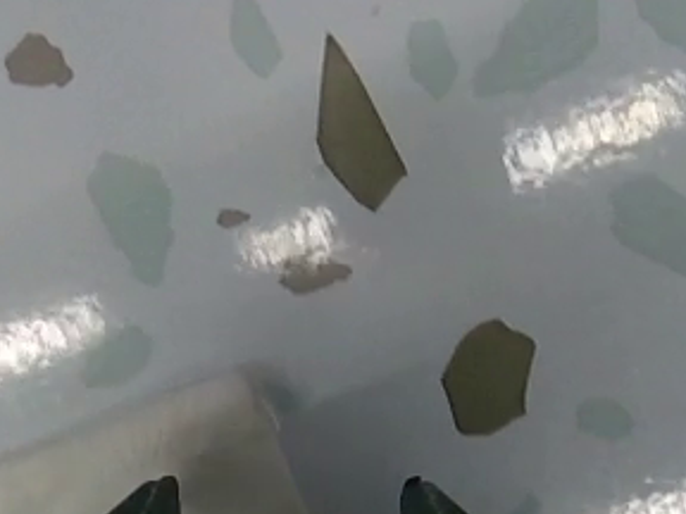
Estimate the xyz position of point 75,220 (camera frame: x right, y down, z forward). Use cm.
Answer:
(-4.5, -0.6, 15.6)

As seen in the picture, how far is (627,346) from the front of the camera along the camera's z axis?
0.151 metres

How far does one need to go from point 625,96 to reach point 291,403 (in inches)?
2.79

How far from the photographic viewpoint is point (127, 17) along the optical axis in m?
0.155

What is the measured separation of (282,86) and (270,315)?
0.119ft

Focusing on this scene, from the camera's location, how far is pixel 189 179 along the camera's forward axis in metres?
0.155

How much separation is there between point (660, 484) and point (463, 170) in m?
0.060

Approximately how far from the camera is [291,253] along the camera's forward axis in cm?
15.4

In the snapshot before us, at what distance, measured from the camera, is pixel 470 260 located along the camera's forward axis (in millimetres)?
152

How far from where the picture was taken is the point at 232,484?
15.6 centimetres

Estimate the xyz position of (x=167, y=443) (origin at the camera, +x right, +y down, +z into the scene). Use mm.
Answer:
(-30, 32, 156)

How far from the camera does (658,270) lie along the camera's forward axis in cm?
15.0

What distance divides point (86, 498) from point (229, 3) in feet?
0.281

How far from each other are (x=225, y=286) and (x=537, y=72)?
59 mm

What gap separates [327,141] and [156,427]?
0.182 feet

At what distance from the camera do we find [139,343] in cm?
15.6

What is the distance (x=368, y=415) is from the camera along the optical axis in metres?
0.154

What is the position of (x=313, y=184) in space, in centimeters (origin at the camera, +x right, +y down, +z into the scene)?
(-0.5, -1.1, 15.3)
